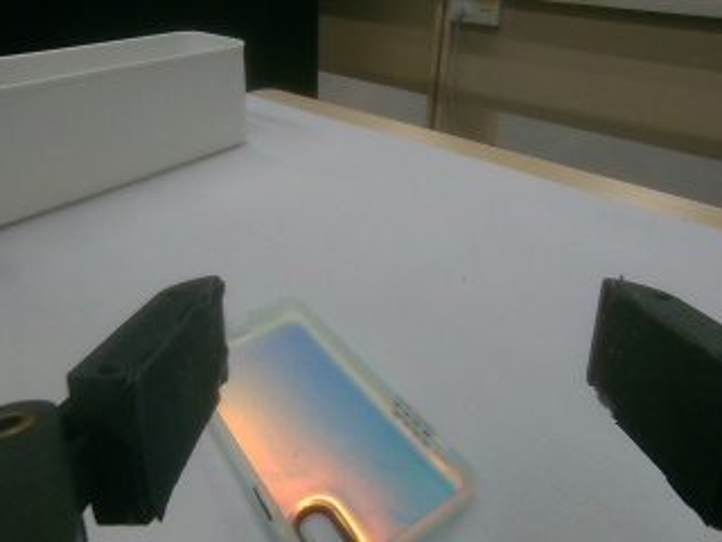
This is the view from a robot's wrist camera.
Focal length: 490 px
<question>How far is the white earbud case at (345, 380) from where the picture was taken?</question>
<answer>Not in view.</answer>
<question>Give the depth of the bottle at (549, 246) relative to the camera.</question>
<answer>Not in view.</answer>
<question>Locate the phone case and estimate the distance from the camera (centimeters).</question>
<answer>(337, 434), 21.7 cm</answer>
